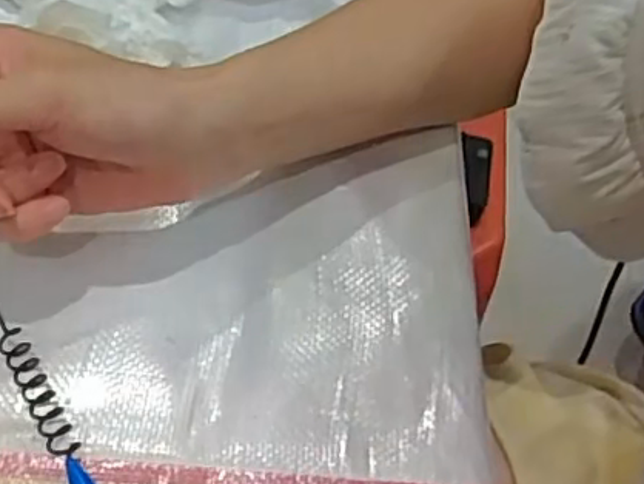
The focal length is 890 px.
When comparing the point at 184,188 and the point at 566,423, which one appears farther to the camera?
the point at 566,423

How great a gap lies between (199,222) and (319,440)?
0.114 meters

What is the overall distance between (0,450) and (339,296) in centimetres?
15.6

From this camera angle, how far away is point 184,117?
33.7 centimetres

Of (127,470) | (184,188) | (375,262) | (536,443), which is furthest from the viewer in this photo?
(536,443)

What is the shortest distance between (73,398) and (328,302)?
0.386 ft

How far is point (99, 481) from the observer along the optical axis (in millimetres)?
321

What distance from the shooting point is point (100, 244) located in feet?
1.269

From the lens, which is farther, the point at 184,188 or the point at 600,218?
the point at 600,218

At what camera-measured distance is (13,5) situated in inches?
18.18

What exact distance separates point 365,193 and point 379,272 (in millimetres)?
46

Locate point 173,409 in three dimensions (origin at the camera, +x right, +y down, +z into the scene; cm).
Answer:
(-5.9, 6.6, 34.5)

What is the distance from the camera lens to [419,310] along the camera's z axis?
0.393m

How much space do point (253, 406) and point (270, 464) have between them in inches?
1.05

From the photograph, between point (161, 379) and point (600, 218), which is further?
point (600, 218)

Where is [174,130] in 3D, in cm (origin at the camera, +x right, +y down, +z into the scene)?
(-5.6, -4.2, 33.4)

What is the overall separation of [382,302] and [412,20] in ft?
0.422

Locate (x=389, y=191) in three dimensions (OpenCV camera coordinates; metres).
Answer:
(0.031, -0.023, 0.432)

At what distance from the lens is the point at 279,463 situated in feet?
1.110

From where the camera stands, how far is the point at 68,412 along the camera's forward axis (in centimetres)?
33.4

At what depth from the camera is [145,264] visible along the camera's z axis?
0.386 m

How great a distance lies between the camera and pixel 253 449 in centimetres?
34.0

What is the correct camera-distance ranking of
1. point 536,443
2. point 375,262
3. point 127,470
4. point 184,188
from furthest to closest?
point 536,443
point 375,262
point 184,188
point 127,470
